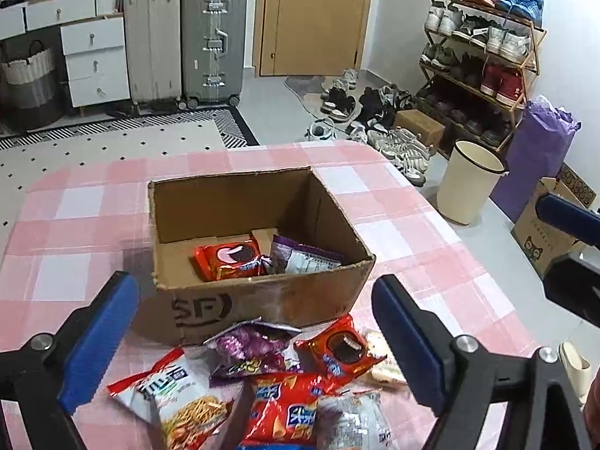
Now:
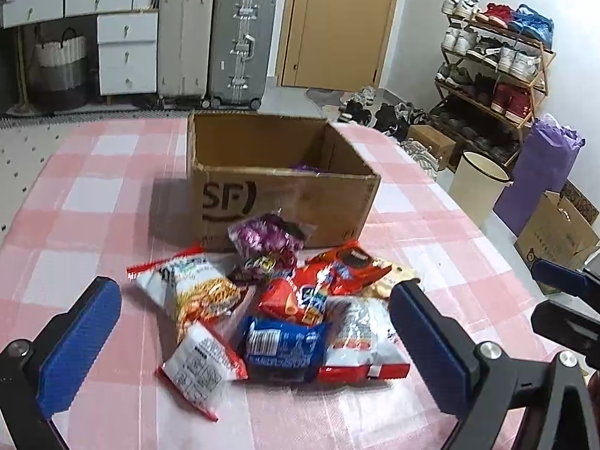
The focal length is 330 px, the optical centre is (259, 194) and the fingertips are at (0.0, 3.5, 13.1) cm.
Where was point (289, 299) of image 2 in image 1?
[276, 423]
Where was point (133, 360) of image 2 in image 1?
out of view
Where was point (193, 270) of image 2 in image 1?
[174, 390]
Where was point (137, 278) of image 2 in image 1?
[119, 396]
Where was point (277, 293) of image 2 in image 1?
[264, 419]
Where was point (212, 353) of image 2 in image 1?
out of view
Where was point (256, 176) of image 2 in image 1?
[229, 288]
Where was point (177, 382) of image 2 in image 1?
out of view
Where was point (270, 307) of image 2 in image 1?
[256, 439]
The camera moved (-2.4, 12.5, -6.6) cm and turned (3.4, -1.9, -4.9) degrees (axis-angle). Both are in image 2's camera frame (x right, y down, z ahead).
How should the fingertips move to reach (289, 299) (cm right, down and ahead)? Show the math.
In image 1: (276, 423)
Lens distortion: too large to triangulate
Depth ≈ 29.7 cm
Right of the camera ≈ 2.9 cm
Down from the camera ≈ 9.8 cm
Offset = (right, down, depth) - fingertips = (2.9, 9.8, 29.7) - (0.0, 3.5, 13.1) = (2.9, 6.3, 16.6) cm
Between the fingers? no
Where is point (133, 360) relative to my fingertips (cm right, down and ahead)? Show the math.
In image 1: out of view, so can't triangulate
Depth ≈ 28.4 cm
Right of the camera ≈ -12.7 cm
Down from the camera ≈ 16.7 cm
Offset = (right, down, depth) - fingertips = (-12.7, 16.7, 28.4) - (0.0, 3.5, 13.1) = (-12.7, 13.2, 15.3) cm
Between the fingers? no
